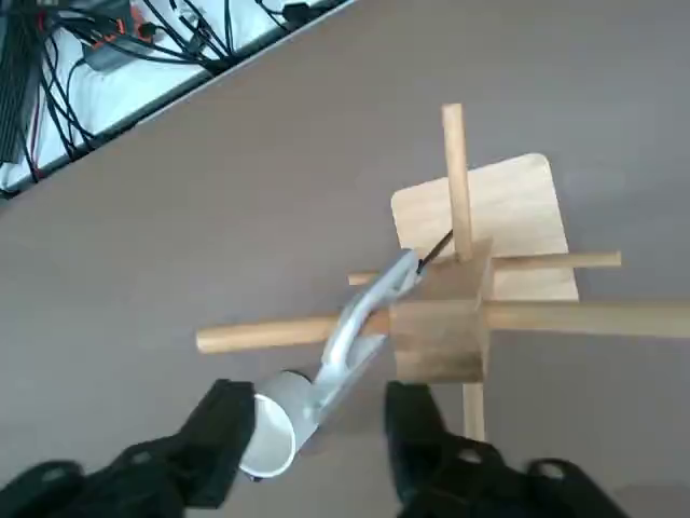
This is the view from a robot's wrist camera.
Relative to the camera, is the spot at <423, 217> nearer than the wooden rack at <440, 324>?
No

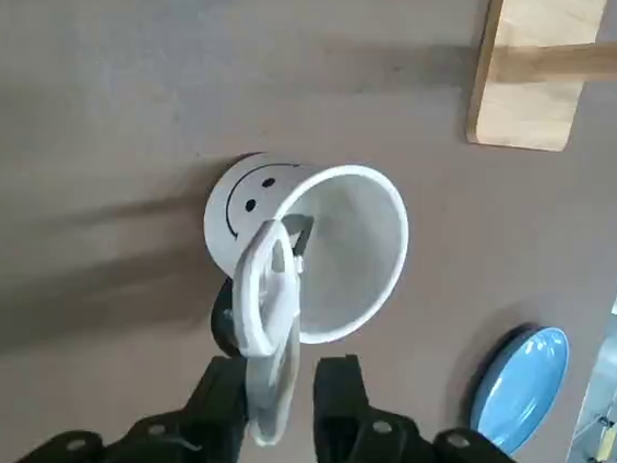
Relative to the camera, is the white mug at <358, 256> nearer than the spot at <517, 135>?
Yes

